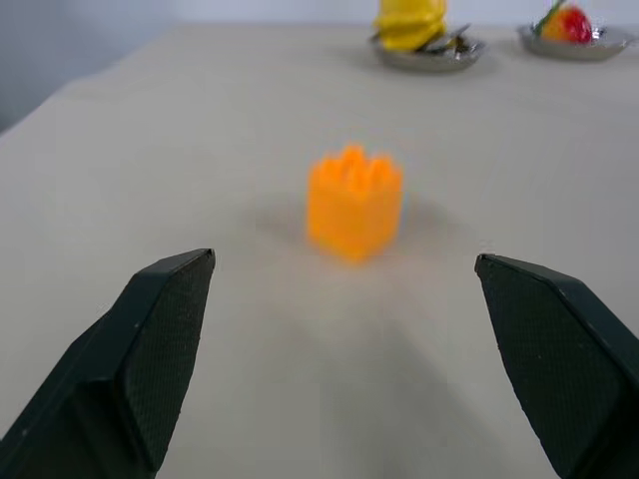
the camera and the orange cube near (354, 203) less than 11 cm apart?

no

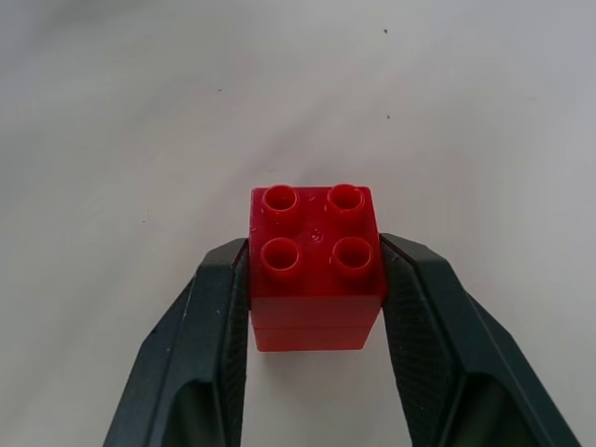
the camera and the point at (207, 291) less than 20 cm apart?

yes

